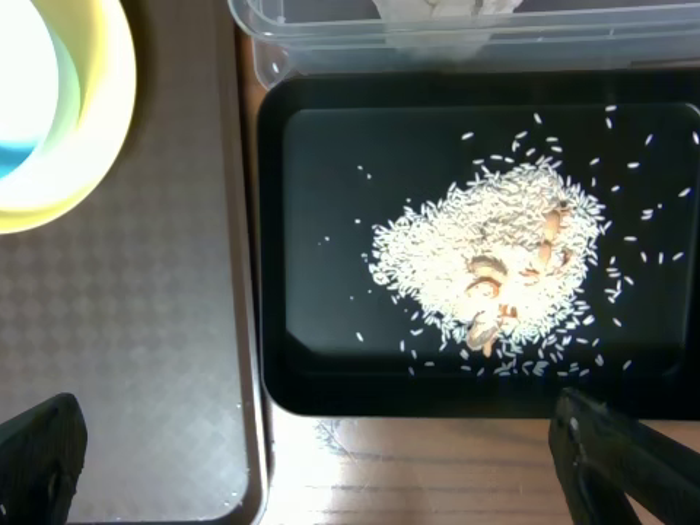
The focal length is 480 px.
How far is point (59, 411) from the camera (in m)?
0.09
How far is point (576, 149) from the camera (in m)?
0.28
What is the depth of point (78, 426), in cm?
9.6
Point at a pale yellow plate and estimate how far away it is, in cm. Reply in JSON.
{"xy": [86, 22], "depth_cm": 27.9}
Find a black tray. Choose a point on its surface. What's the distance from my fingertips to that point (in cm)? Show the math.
Where the fingertips would meet: at (306, 434), depth ≈ 9.5 cm
Black tray: at (385, 123), depth ≈ 28.5 cm
Ahead = object depth - fingertip depth = 28.5 - 9.5 = 19.0 cm
Right of the fingertips ≈ 4.7 cm
Down from the fingertips ≈ -11.7 cm
Total distance = sqrt(ahead^2 + right^2 + down^2) = sqrt(19.0^2 + 4.7^2 + (-11.7)^2) = 22.8 cm
